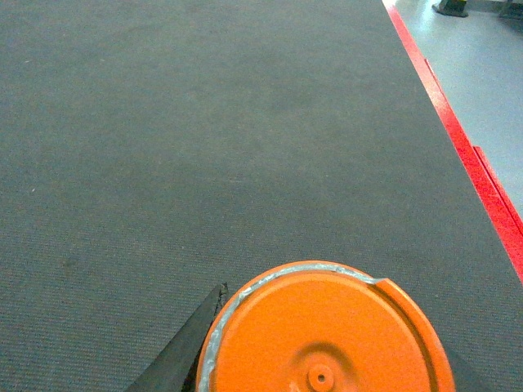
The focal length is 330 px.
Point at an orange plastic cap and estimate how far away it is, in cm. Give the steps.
Location: (327, 335)
Edges: (211, 326), (431, 326)
Size in the image = 431 - 211 = 220 px
True size ≈ 4.5 cm
Depth = focal length * true size / size in the image = 330 * 4.5 / 220 = 6.8 cm
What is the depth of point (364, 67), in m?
0.558
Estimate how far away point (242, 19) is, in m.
0.666
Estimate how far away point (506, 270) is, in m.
0.292
